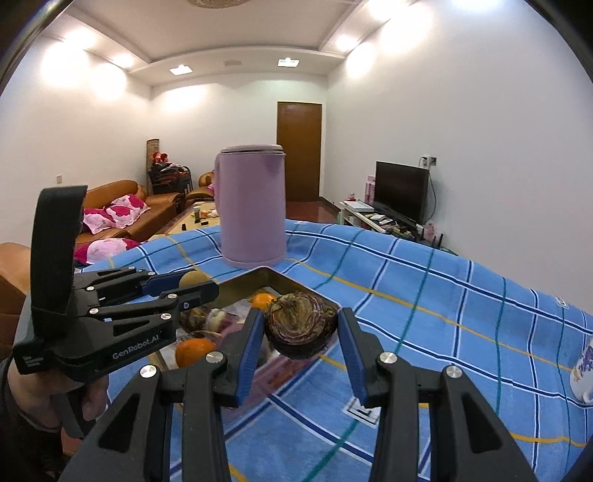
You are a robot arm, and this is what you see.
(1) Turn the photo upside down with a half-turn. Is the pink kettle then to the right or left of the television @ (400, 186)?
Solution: Right.
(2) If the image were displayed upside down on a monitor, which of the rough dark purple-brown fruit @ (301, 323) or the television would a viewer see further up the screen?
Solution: The rough dark purple-brown fruit.
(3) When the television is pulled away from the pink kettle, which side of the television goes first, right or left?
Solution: Right.
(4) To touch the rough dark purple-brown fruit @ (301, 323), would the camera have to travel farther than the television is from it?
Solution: No.
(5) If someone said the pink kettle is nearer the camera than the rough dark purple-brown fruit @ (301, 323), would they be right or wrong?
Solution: Wrong.
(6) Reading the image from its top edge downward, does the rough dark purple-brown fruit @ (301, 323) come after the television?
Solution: Yes.
